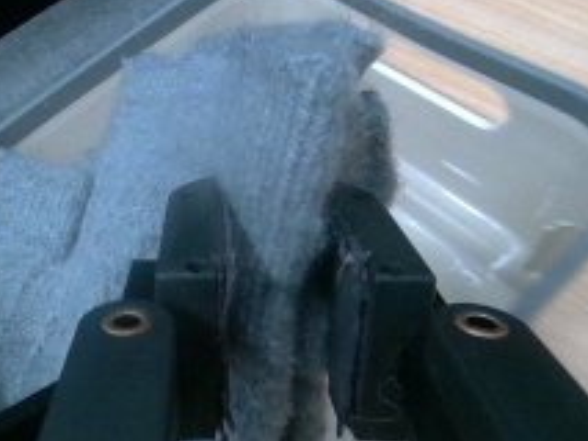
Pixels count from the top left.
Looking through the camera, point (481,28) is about 36 cm away.
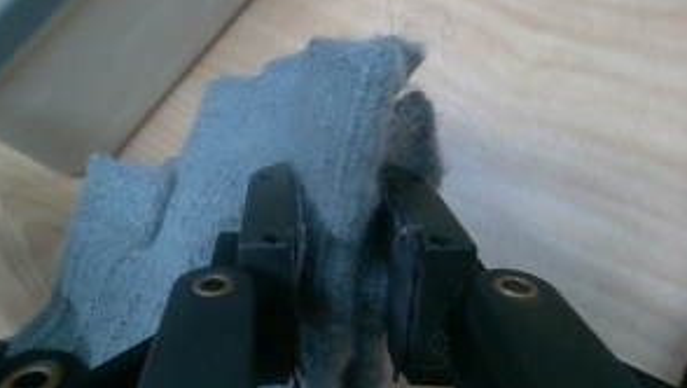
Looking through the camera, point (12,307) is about 21 cm away.
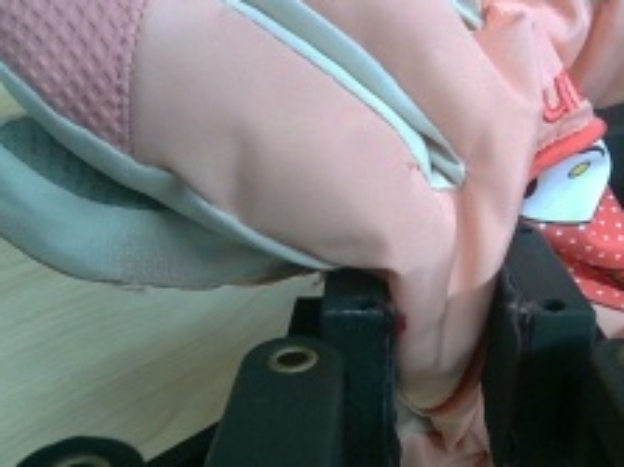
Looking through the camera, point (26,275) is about 23 cm away.
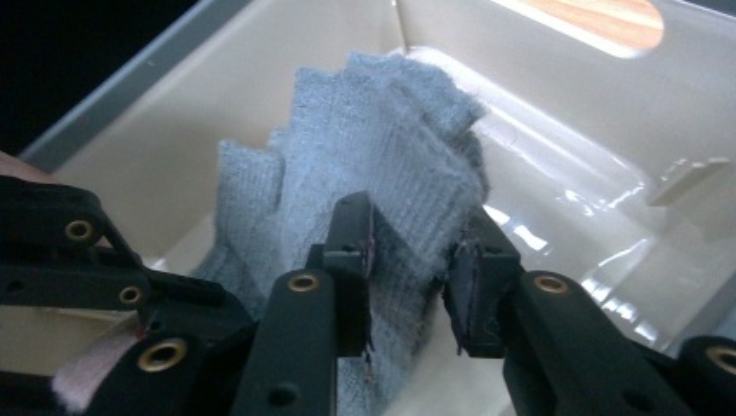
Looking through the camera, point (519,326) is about 7 cm away.
